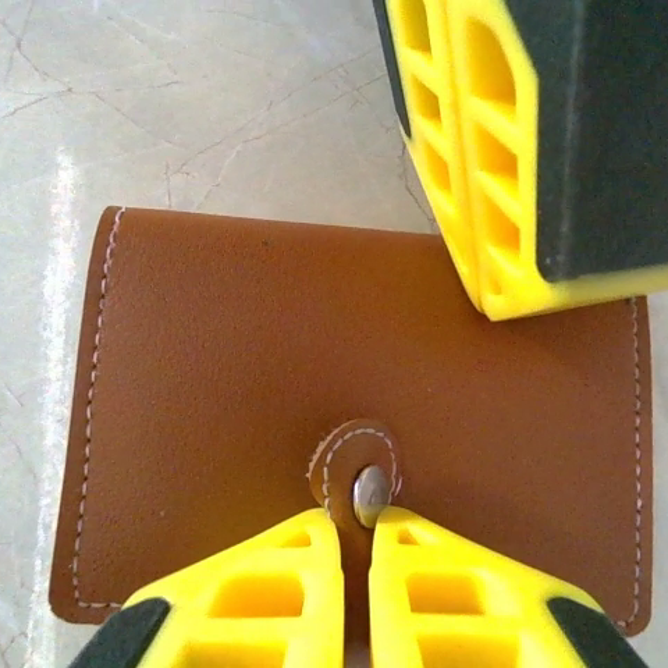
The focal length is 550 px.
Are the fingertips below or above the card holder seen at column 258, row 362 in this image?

The fingertips appear below the card holder seen at column 258, row 362 in the image.

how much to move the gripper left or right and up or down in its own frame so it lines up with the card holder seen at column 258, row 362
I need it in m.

To center the card holder seen at column 258, row 362 on the tool axis, the gripper moves 0.017 m left and 0.028 m up.

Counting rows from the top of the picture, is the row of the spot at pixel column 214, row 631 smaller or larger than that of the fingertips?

The row number is larger for the spot at pixel column 214, row 631.

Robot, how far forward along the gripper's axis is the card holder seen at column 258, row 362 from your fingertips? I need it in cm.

1.3 cm along the approach axis.

